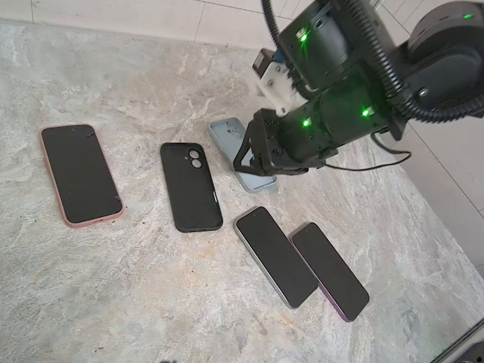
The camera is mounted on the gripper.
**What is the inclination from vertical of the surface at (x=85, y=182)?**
About 90 deg

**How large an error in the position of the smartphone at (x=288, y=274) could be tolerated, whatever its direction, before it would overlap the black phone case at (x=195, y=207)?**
About 22 mm

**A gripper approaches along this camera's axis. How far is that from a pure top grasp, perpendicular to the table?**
About 46 deg

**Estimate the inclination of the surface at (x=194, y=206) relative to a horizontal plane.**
About 0 deg

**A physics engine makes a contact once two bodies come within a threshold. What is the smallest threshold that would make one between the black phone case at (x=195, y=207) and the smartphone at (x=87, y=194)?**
About 75 mm

